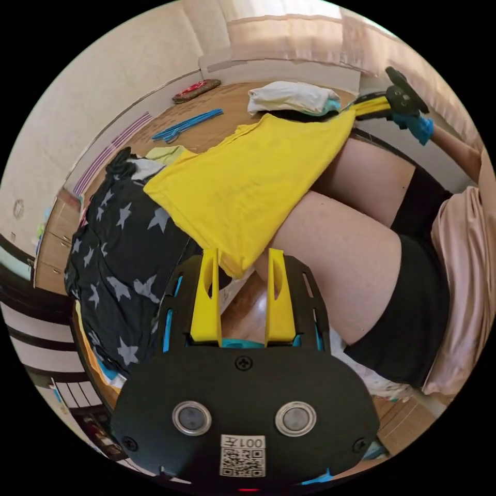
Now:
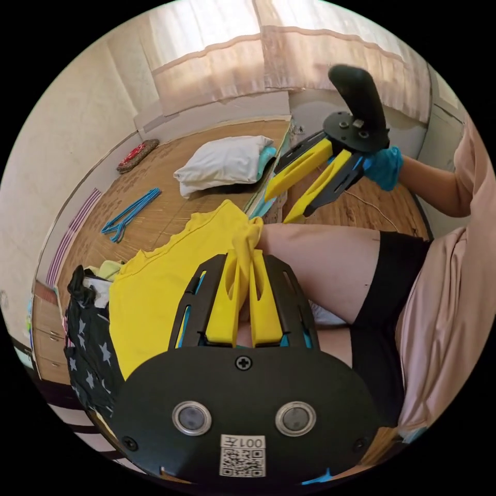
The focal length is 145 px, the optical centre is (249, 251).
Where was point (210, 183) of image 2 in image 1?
[279, 105]
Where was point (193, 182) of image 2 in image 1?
[264, 101]
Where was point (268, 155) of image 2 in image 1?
[334, 105]
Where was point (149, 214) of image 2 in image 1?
[208, 124]
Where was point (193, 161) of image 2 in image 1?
[267, 87]
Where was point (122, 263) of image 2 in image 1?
[173, 150]
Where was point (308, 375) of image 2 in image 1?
on the gripper
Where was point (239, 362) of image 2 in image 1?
on the gripper
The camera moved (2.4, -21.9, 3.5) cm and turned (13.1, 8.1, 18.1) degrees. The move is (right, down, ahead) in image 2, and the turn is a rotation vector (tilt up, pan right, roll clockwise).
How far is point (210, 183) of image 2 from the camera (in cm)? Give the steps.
Match in image 1: (279, 105)
Lens distortion: too large to triangulate
Estimated depth: about 45.9 cm
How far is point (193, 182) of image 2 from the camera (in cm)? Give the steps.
Match in image 1: (264, 101)
Lens distortion: too large to triangulate
Estimated depth: about 45.9 cm
